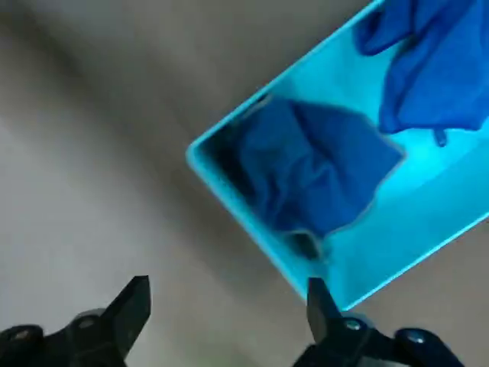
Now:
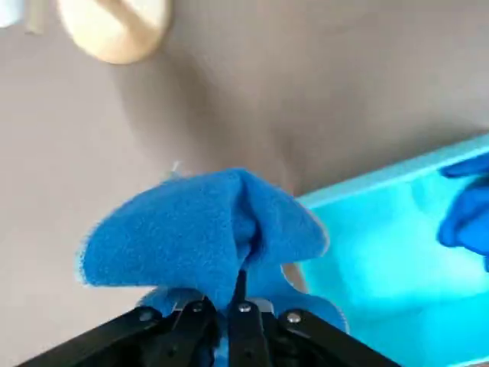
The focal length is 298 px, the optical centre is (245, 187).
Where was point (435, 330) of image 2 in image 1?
[400, 225]
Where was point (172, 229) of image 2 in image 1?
out of view
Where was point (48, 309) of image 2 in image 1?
out of view
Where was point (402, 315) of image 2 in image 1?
[365, 223]
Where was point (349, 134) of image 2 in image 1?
[240, 40]
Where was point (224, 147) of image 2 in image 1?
[105, 104]
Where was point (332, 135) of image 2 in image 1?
[222, 49]
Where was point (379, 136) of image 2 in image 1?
[274, 32]
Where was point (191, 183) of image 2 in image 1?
moved
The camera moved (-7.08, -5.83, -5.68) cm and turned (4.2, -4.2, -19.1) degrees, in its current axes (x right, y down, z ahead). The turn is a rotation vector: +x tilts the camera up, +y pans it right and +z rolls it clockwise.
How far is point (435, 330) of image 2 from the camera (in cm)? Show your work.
Match in image 1: (400, 225)
Lens distortion: small
Without the rotation = (400, 225) rotated by (-4.2, 4.2, 19.1) degrees = (405, 305)
Shift in x = 405 − 435 = -30 px
Pixels from centre = 405 − 245 = 160 px
Depth = (focal length × move right − pixels from centre × move ahead) / shift = (298 × (-7.08) − 160 × (-5.68)) / (-30) = (-2109.84 − (-908.8)) / (-30) = -1201.04 / (-30) = 40.0 cm
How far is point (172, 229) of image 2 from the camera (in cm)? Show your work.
Match in image 1: out of view, so can't triangulate
Depth ≈ 12.1 cm
